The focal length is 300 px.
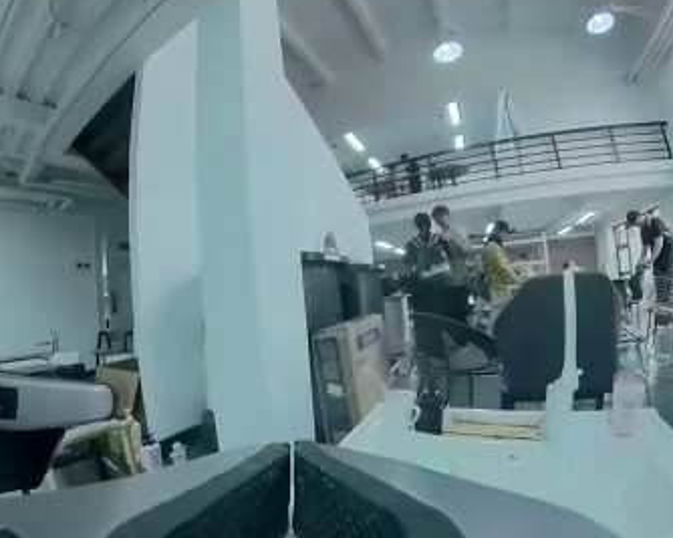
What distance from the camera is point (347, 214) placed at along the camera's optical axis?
3983 millimetres

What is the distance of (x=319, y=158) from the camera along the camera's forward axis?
11.304ft

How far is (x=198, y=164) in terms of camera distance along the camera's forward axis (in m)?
0.862

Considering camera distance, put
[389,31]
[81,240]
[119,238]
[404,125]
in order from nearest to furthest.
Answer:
[81,240] → [119,238] → [389,31] → [404,125]

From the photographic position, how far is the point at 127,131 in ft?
7.000

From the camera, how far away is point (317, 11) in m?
4.508

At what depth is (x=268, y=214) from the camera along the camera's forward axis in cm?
83.2

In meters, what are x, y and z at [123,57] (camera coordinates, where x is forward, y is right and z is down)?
(1.381, -1.218, -1.316)

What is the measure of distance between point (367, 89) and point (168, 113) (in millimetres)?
5292

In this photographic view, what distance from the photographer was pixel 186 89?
169.9 centimetres

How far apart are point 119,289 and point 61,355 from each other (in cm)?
260.3

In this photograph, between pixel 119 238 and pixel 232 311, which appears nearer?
pixel 232 311

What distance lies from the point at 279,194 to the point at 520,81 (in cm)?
662.3

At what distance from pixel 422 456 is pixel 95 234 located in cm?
445.9

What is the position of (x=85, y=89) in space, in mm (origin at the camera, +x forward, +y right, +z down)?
(1512, -1643, -1277)

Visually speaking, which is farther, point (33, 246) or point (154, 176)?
point (33, 246)

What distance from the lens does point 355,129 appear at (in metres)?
6.256

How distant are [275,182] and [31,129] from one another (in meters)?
2.798

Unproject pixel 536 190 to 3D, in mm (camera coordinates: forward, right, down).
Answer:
(5199, 3699, -1469)

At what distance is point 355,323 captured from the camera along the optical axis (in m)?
1.299

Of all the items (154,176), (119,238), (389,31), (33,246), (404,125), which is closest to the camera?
(154,176)

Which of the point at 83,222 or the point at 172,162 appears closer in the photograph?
the point at 172,162

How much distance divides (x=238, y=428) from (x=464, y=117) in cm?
678.1
